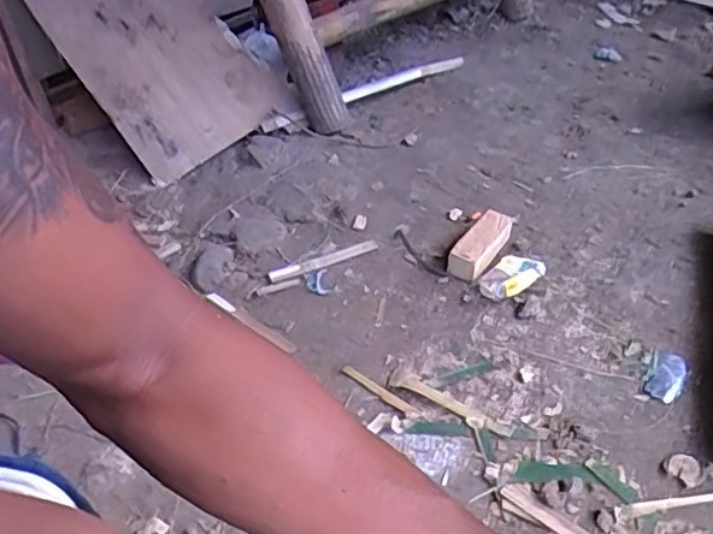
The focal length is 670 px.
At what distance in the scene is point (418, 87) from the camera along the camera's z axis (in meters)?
1.651

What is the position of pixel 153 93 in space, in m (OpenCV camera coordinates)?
(-0.399, -0.344, 1.359)

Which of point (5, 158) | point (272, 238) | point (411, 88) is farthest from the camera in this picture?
point (411, 88)

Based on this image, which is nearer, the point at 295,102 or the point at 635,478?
the point at 635,478

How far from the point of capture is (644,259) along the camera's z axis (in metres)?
1.029

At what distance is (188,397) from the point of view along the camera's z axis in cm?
32.6

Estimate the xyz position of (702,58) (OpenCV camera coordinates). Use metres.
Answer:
(1.212, -0.733, 2.280)

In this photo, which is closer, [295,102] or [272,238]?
[272,238]

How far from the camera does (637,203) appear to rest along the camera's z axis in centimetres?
121.9

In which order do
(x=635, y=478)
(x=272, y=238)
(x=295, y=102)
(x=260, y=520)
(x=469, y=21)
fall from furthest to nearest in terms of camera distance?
(x=469, y=21) → (x=295, y=102) → (x=272, y=238) → (x=635, y=478) → (x=260, y=520)

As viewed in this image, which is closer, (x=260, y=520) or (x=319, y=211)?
(x=260, y=520)

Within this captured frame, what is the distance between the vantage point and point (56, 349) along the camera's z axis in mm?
292

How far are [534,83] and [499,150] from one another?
56.8 cm

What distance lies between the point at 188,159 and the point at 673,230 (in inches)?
35.36

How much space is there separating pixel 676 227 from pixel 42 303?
106.8 centimetres

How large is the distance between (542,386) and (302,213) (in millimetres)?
528

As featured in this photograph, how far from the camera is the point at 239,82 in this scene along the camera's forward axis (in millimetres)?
1395

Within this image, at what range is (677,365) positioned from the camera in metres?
0.838

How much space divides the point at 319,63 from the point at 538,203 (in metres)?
0.515

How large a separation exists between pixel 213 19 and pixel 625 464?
115.7cm

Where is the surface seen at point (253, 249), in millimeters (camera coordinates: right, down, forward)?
(-165, -28, 1096)

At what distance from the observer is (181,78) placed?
1363 millimetres

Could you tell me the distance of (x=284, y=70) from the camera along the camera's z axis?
1.397 m
